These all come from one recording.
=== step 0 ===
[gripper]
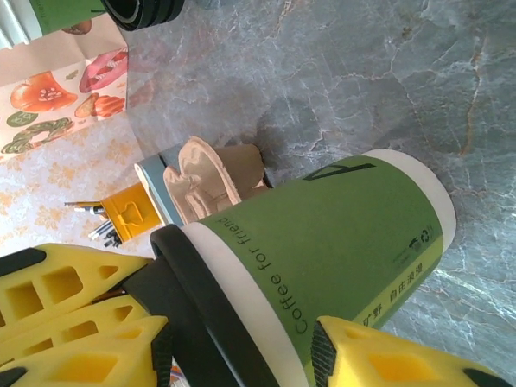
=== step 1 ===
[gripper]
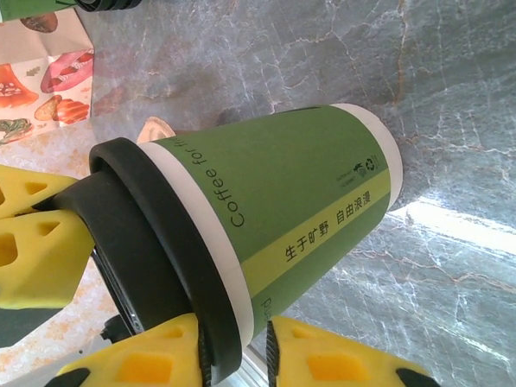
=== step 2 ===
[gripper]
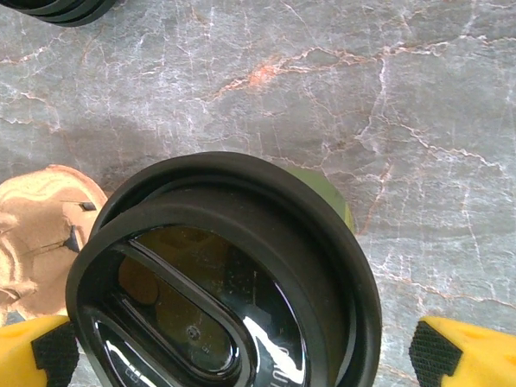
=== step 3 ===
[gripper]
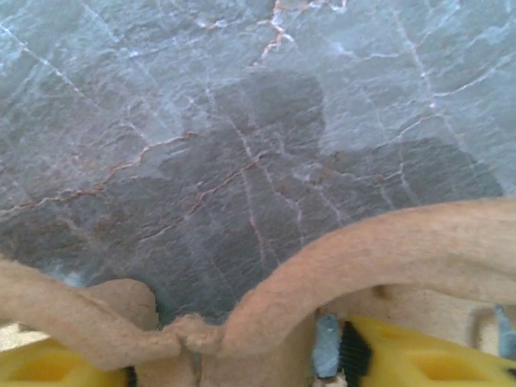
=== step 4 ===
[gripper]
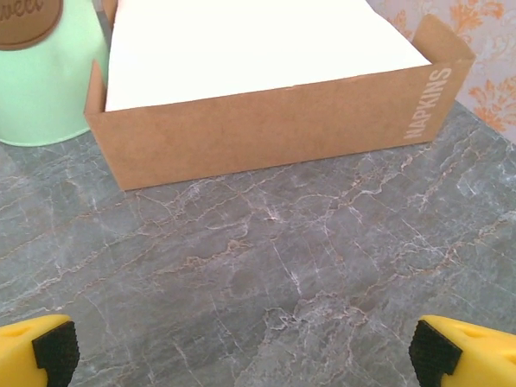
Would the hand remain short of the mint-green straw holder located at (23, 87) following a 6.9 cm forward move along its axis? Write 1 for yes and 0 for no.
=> 1
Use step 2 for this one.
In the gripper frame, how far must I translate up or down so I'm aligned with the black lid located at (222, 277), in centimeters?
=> up: 2.2
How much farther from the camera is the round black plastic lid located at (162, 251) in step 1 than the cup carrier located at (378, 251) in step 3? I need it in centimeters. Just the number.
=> 2.5
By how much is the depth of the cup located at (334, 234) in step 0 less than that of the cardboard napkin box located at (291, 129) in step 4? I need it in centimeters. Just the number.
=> 7.8
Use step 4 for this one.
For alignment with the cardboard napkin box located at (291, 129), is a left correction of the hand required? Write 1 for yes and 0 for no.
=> 0
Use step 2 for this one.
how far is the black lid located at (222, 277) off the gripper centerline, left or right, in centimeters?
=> left: 0.5
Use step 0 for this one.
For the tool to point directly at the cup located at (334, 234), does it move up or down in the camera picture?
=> up
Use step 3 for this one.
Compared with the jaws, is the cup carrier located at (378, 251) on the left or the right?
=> right
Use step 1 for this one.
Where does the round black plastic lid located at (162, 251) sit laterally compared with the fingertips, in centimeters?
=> left: 2.1
